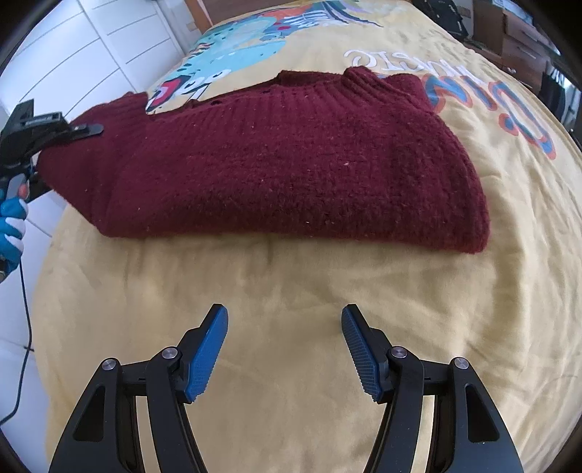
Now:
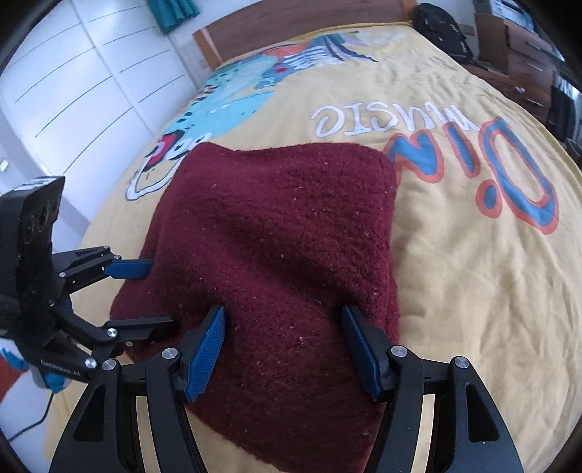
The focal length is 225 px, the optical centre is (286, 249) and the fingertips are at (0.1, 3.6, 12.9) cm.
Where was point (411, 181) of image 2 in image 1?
[454, 101]
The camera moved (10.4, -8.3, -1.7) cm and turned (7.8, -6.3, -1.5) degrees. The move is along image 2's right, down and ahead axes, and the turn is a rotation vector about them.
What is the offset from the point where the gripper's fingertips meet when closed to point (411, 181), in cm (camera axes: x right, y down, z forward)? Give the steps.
Match in image 1: (454, 101)
Lens distortion: too large to triangulate
Estimated depth ~ 18.6 cm
Right of the camera ~ 12.0 cm
Down from the camera ~ -6.6 cm
From the fingertips = (right, down, depth) - fingertips = (12.0, -6.6, 18.6) - (0.1, 3.6, 12.9) = (11.9, -10.2, 5.7) cm
Between the fingers? no
